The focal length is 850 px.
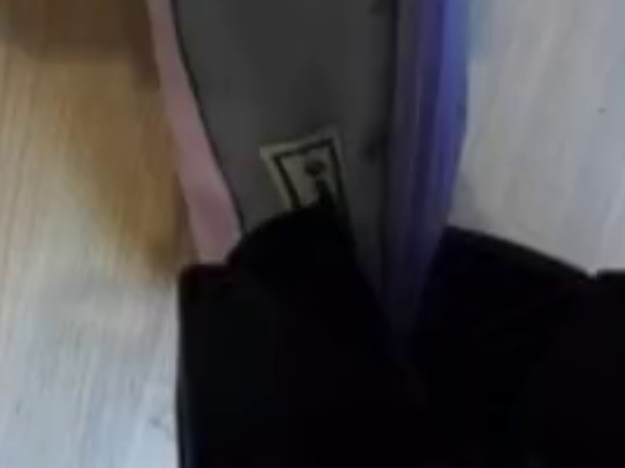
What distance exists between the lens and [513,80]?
26.6cm

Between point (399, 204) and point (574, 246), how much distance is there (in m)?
0.123

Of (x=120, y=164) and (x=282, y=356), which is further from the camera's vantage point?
(x=120, y=164)

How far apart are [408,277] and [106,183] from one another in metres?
0.116

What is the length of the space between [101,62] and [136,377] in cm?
9.8

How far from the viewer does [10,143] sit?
24.6 cm

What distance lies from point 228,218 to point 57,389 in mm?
98

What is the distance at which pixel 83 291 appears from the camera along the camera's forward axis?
257mm

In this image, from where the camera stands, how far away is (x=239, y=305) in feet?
0.518

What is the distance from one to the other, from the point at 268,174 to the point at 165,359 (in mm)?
99

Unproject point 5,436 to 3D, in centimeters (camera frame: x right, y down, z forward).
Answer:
(-9.6, 6.4, 26.1)

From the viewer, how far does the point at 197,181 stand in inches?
8.13

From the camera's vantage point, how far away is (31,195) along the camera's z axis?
24.9cm

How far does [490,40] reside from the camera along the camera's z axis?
263mm

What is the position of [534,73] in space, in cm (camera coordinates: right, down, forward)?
(6.4, -4.8, 26.6)

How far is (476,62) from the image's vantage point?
0.264m

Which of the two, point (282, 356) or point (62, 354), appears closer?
point (282, 356)

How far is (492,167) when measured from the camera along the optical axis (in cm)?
27.0

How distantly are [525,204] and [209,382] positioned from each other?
0.514 feet

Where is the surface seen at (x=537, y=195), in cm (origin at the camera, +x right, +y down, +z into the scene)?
(6.6, -1.2, 27.3)
